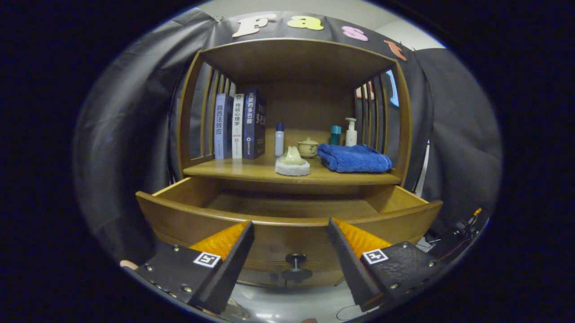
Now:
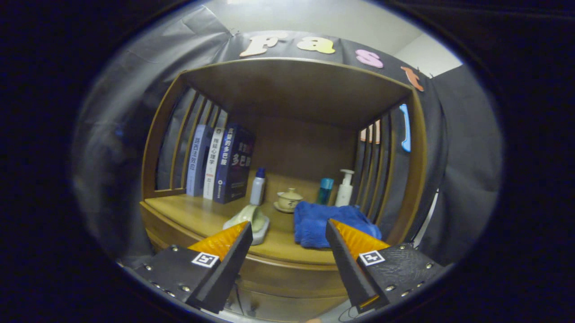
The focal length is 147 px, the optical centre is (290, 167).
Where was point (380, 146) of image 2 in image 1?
[375, 102]
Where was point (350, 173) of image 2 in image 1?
[353, 120]
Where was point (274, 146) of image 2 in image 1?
[284, 105]
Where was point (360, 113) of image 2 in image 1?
[354, 76]
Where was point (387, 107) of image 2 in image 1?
[377, 72]
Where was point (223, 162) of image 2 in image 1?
[248, 121]
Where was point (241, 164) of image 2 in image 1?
[260, 122]
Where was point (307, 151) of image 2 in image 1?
[313, 108]
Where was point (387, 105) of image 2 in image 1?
[377, 70]
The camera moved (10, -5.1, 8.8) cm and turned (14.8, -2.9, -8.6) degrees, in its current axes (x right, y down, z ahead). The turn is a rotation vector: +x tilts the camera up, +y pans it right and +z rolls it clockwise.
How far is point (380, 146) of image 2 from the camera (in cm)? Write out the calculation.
In image 1: (375, 102)
Lens distortion: too large to triangulate
Depth ≈ 32.7 cm
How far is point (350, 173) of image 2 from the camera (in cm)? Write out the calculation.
In image 1: (353, 120)
Lens distortion: too large to triangulate
Depth ≈ 44.6 cm
